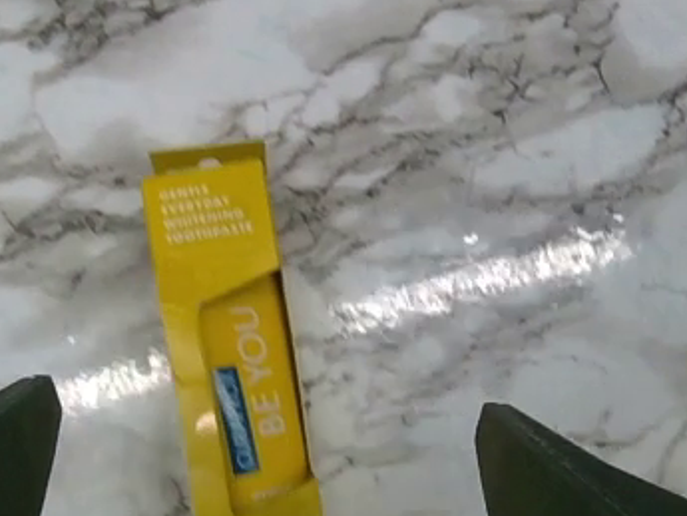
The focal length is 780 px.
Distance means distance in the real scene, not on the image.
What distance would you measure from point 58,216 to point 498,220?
150mm

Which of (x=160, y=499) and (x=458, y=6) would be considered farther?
(x=458, y=6)

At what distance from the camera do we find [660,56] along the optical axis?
298 millimetres

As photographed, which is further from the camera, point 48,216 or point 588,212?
point 588,212

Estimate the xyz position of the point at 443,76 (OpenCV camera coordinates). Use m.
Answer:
(0.035, -0.064, 0.286)

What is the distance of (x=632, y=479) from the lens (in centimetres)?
10.5

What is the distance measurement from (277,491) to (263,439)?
0.61 inches

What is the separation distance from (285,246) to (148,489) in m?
0.092

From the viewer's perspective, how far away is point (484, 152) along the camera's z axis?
11.07 inches

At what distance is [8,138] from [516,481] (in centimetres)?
21.1

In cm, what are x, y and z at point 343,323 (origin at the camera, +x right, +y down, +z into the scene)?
(0.0, 2.2, 26.1)

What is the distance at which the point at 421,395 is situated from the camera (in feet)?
0.851

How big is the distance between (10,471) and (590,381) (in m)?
0.200

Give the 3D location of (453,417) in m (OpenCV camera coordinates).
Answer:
(0.036, 0.053, 0.259)

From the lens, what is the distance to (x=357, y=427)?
25.4 centimetres

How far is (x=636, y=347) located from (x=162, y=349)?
16.1 cm

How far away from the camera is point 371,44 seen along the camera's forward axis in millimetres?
285

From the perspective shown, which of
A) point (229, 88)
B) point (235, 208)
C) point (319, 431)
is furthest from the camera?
point (229, 88)

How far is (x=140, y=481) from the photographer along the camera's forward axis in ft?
0.793

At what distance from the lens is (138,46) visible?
0.900 ft

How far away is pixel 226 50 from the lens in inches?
10.94

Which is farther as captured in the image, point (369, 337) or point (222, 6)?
point (222, 6)

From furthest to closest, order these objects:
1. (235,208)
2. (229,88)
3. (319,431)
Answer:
(229,88) > (319,431) > (235,208)
